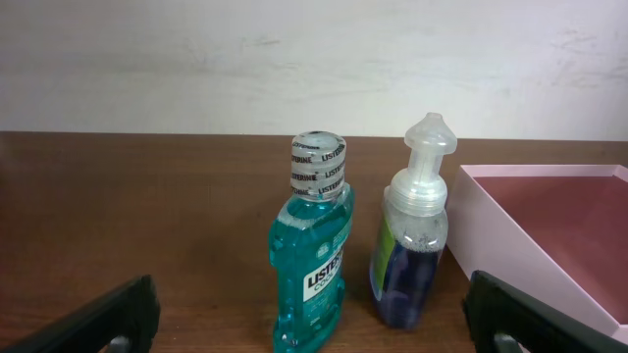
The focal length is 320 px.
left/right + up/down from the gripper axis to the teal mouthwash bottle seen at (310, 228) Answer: left by 0.1 in, then down by 1.3 in
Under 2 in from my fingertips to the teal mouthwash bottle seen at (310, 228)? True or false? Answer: false
